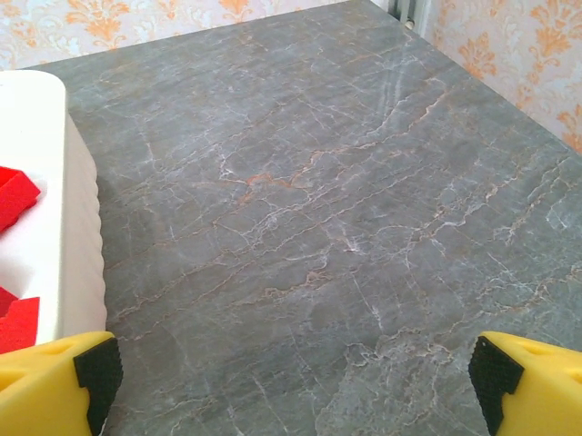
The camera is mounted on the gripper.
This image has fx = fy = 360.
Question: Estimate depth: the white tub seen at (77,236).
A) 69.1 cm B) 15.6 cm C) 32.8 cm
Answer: B) 15.6 cm

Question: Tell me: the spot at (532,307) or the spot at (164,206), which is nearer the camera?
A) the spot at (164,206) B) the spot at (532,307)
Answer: B) the spot at (532,307)

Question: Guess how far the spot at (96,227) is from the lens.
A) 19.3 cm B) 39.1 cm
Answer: A) 19.3 cm

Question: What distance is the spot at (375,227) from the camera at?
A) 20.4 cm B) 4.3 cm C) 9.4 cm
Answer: A) 20.4 cm

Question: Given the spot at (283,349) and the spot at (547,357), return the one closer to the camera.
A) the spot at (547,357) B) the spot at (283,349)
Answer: A) the spot at (547,357)

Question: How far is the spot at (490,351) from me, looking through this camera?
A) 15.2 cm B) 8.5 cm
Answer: B) 8.5 cm

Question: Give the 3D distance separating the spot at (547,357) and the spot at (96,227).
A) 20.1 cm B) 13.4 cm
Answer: A) 20.1 cm

